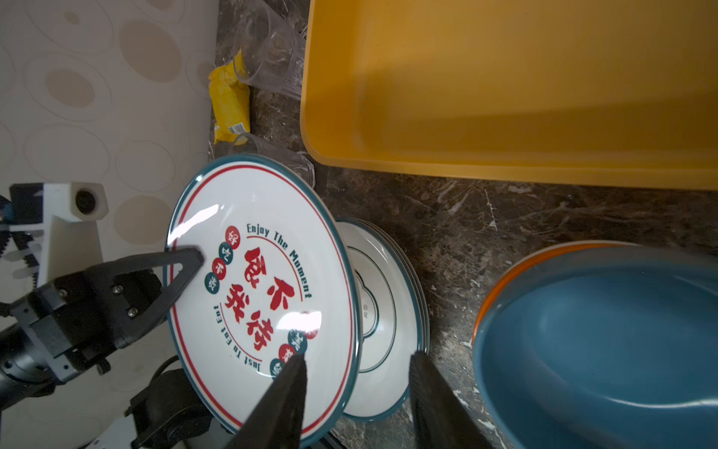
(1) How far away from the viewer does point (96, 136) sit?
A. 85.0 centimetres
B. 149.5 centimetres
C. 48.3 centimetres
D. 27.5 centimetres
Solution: C
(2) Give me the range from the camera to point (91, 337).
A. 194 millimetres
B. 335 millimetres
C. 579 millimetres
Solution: A
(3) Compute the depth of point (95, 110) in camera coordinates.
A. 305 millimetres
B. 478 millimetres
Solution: B
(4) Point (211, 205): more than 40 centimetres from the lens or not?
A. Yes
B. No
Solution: B
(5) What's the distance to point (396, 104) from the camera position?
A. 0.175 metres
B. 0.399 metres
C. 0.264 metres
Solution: C
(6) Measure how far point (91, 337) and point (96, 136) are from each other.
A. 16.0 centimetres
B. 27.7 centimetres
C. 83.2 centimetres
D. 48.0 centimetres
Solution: D
